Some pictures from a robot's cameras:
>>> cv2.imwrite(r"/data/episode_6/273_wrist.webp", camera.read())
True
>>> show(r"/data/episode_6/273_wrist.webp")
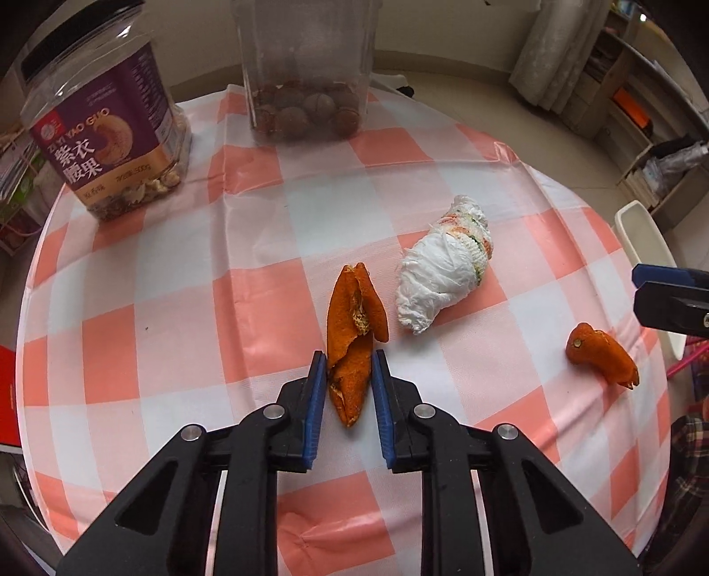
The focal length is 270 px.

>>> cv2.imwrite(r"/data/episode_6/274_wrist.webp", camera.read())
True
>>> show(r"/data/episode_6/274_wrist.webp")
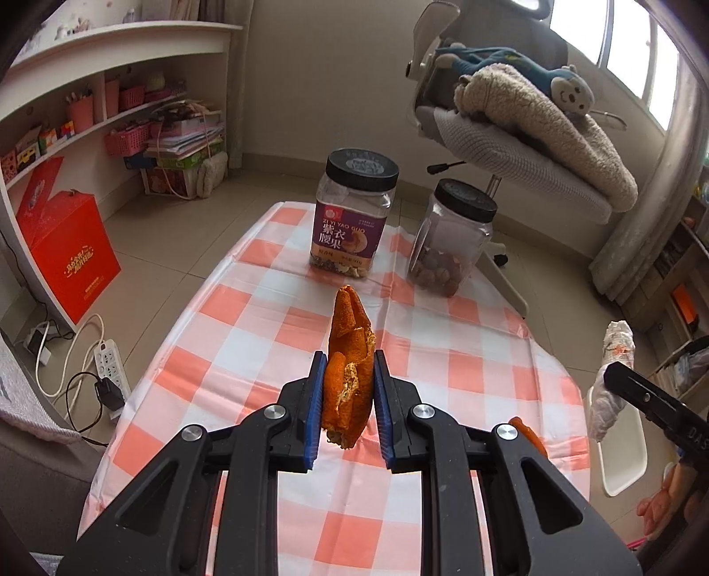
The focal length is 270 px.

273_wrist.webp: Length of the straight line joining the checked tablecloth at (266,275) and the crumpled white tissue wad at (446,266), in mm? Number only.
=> 90
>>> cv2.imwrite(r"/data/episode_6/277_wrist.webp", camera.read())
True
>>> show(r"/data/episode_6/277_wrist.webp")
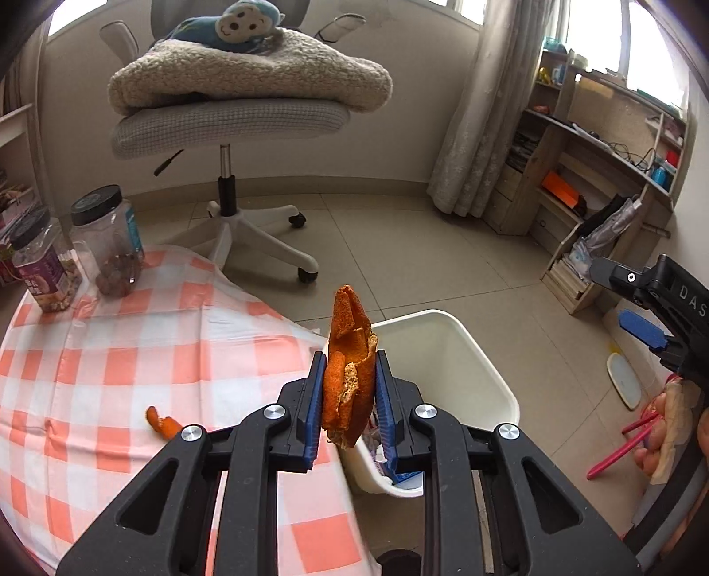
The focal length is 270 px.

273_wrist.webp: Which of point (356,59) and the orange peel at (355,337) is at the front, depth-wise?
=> orange peel at (355,337)
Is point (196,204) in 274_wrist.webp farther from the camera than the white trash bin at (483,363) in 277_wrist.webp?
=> yes
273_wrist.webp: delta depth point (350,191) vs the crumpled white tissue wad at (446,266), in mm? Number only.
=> 46
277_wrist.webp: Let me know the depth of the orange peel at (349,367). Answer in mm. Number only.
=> 106
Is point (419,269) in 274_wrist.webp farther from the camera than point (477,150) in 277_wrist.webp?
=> no
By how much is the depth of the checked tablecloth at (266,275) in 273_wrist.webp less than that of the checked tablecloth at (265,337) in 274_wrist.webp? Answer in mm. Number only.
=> 178
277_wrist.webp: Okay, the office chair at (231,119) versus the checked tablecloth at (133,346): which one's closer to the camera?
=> checked tablecloth
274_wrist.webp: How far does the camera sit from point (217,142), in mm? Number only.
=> 936
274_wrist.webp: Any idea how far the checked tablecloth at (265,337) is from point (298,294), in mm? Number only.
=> 80
